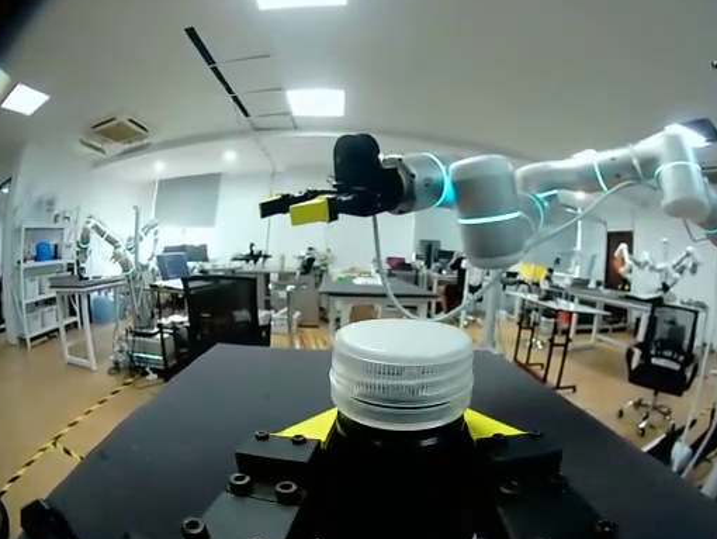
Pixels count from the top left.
Q1. quick check: pixel x=508, y=168 or pixel x=308, y=135 closer to cam?
(A) pixel x=508, y=168
(B) pixel x=308, y=135
A1. A

Q2. Which is nearer in depth, pixel x=205, y=346 or pixel x=287, y=442?
(A) pixel x=287, y=442
(B) pixel x=205, y=346
A2. A

Q3. What is the distance between the camera and pixel x=362, y=158?
(A) 0.37 m
(B) 0.17 m
(C) 0.04 m
(D) 0.08 m
A3. A

